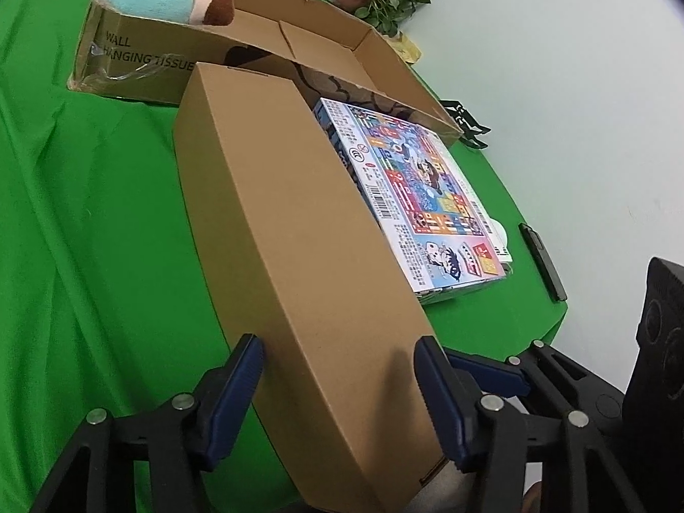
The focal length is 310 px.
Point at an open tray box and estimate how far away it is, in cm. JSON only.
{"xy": [336, 42], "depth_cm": 51.8}
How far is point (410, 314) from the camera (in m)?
0.15
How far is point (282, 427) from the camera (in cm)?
12.4
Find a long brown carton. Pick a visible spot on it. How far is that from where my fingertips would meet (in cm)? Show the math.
Where the fingertips would meet: at (339, 338), depth ≈ 13.1 cm
Long brown carton: at (286, 231), depth ≈ 13.6 cm
Ahead = object depth − fingertip depth = 13.6 − 13.1 = 0.5 cm
Right of the fingertips ≈ -2.4 cm
Down from the fingertips ≈ -4.6 cm
Straight-line distance = √(ahead² + right² + down²) = √(0.5² + (-2.4)² + (-4.6)²) = 5.2 cm
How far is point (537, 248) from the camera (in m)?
0.56
